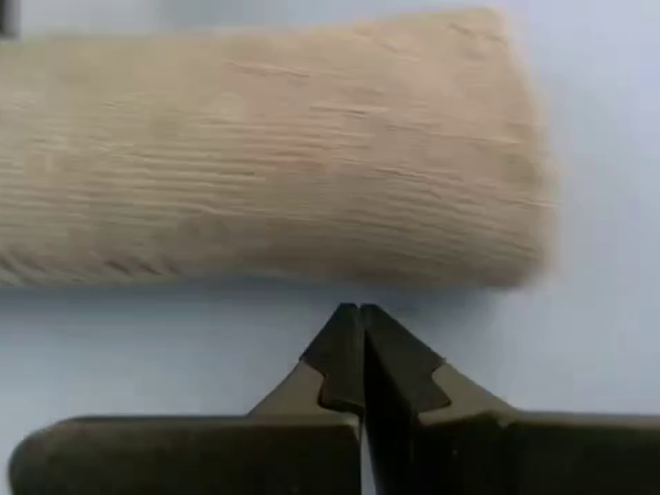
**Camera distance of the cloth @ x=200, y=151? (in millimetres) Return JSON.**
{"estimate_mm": 96}

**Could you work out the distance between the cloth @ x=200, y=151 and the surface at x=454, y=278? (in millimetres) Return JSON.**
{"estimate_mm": 62}

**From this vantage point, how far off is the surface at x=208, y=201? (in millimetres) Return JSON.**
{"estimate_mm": 95}

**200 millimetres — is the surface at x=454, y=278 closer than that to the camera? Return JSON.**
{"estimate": true}

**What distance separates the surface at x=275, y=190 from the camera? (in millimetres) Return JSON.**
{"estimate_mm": 95}

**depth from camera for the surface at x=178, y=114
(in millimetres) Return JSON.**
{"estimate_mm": 98}

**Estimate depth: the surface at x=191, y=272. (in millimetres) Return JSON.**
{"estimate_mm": 102}

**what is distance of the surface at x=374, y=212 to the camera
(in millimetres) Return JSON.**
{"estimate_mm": 95}

